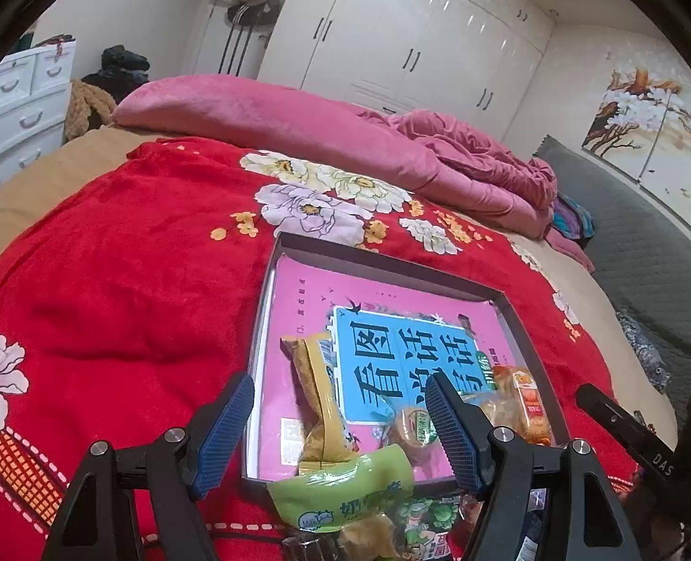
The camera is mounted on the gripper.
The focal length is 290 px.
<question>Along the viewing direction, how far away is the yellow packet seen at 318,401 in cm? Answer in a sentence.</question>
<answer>I'd estimate 16.1 cm.</answer>
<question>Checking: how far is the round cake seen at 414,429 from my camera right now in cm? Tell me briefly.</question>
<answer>Somewhere near 17.0 cm.</answer>
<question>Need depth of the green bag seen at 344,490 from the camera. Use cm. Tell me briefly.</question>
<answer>About 11.7 cm from the camera.</answer>
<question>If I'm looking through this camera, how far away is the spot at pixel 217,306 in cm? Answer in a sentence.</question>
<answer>I'd say 21.5 cm.</answer>
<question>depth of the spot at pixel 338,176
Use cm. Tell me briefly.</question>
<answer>Somewhere near 50.6 cm.</answer>
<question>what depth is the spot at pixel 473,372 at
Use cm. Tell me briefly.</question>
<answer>Approximately 26.4 cm.</answer>
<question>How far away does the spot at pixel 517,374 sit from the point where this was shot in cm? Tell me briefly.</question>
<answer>24.9 cm from the camera.</answer>
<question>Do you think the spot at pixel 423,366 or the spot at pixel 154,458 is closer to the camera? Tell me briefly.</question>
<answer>The spot at pixel 154,458, by the look of it.</answer>
